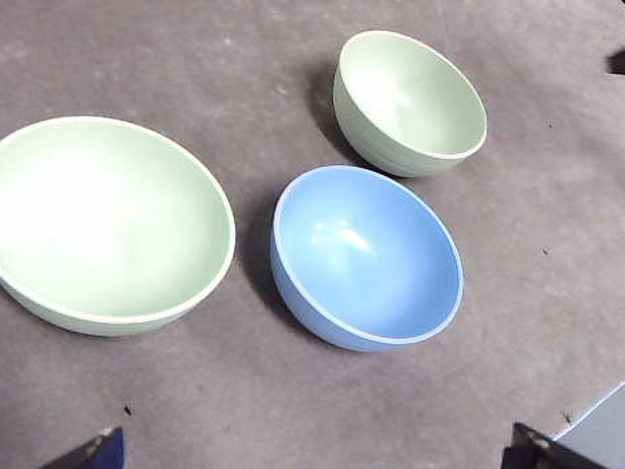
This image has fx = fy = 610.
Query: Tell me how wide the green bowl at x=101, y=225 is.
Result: about 135 mm
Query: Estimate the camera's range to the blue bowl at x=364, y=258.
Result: about 451 mm
